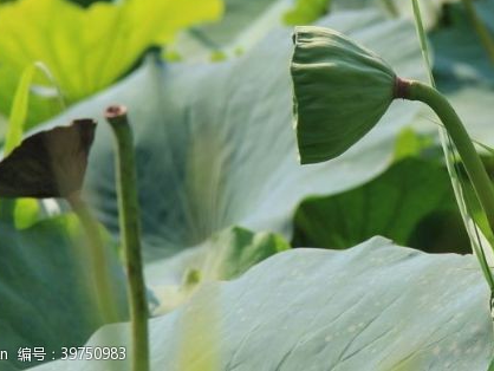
Of the pale green lotus leaf @ (233, 143) and the green lotus seed pod @ (336, 92), the lower depth value goes to the green lotus seed pod.
A gripper closing on the green lotus seed pod @ (336, 92) needs an opening of about 0.08 m.
